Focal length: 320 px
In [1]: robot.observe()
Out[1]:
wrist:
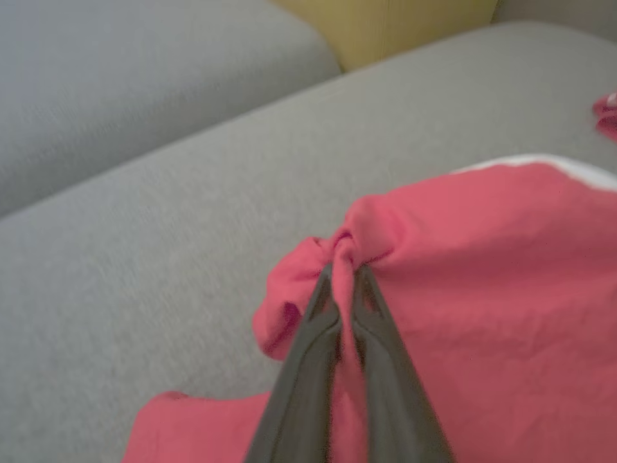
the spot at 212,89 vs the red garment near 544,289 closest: red garment near 544,289
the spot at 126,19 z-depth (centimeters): 48.9
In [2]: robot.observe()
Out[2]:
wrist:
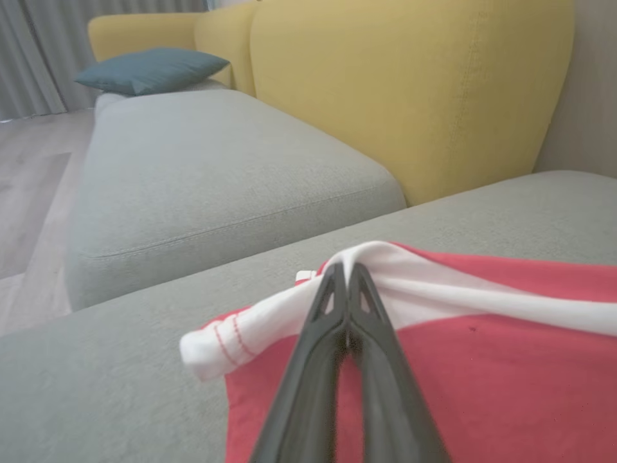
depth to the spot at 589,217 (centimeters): 34.7
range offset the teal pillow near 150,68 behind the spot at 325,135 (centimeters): 57.4
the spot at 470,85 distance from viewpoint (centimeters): 48.8
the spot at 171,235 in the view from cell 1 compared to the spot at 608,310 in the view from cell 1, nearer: spot at 608,310 in the view from cell 1
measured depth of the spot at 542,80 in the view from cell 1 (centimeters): 30.5
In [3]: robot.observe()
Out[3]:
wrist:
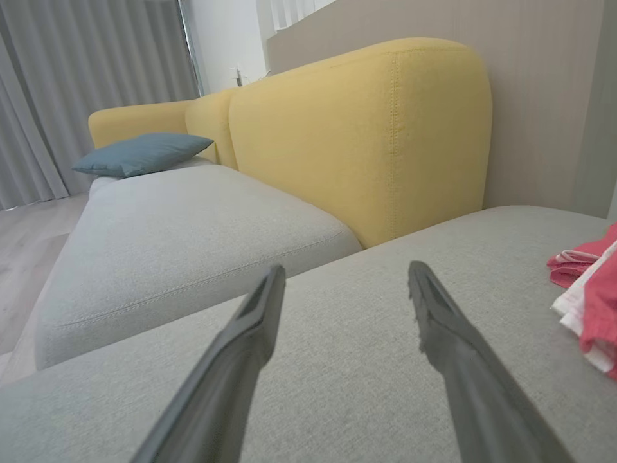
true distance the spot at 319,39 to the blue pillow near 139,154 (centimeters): 92.1
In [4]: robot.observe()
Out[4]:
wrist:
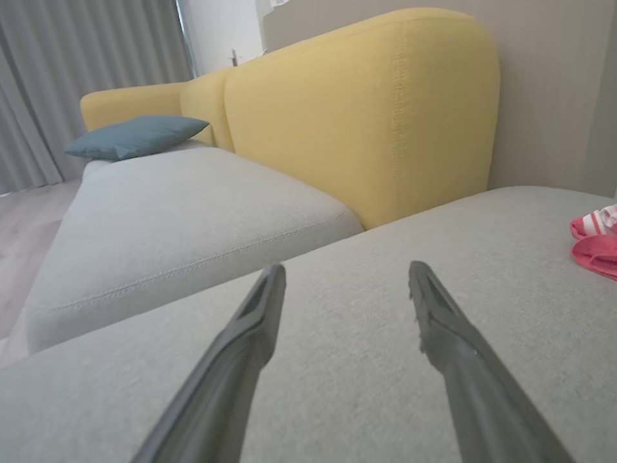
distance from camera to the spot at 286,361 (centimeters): 22.5
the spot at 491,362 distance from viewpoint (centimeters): 5.9
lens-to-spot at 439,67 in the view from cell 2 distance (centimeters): 50.7
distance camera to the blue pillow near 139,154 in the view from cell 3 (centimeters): 148.9
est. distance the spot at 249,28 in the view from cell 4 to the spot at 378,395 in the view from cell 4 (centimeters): 199.1
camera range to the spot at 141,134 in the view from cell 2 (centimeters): 77.7
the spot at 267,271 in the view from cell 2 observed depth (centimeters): 31.2
